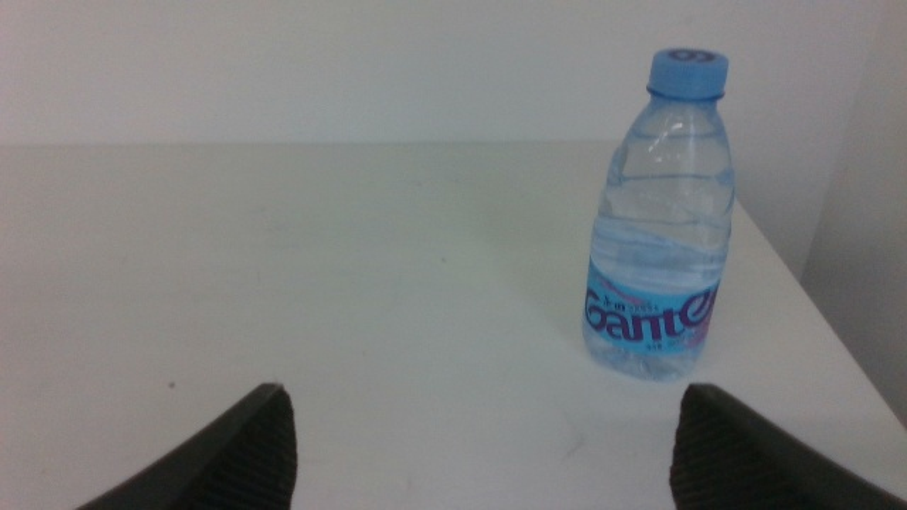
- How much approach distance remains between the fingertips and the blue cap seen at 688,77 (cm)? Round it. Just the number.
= 17
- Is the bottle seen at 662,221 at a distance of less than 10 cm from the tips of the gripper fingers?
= no
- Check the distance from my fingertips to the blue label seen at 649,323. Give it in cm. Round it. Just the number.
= 22
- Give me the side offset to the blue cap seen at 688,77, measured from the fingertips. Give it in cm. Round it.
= right 9
